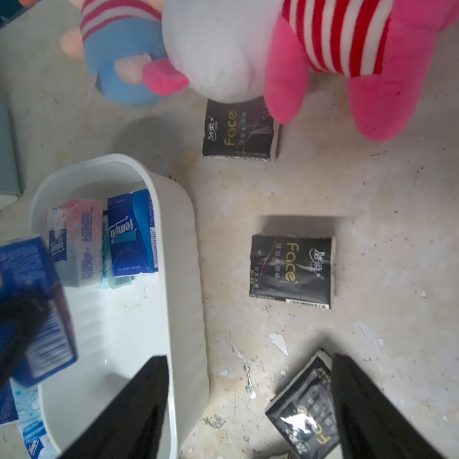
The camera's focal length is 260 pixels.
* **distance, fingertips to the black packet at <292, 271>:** 9.9cm
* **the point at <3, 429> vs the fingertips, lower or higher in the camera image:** lower
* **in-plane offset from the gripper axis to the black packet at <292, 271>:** 3.8cm to the right; 2.2cm down
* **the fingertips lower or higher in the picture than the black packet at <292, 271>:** lower
